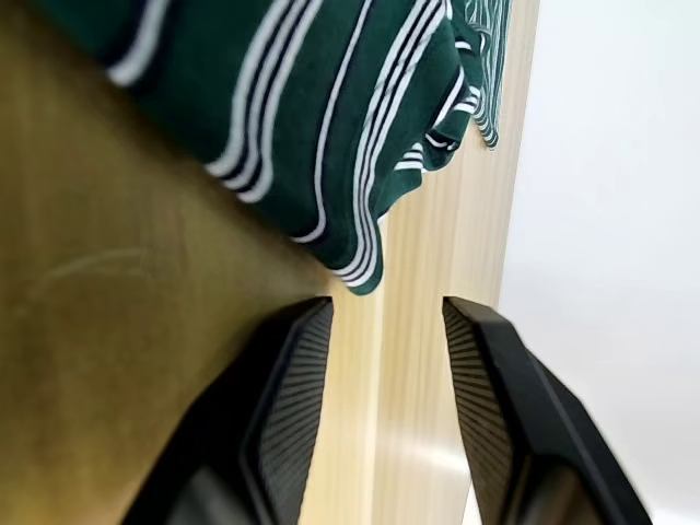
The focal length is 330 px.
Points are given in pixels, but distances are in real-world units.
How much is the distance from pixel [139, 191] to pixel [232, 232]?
1.9 centimetres
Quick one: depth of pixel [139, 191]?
5.9 centimetres
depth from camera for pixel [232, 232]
7.4 centimetres
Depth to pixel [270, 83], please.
6.6 centimetres
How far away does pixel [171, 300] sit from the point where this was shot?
6.6 centimetres
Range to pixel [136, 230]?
5.9 centimetres
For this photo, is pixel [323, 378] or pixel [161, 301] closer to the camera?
pixel [161, 301]
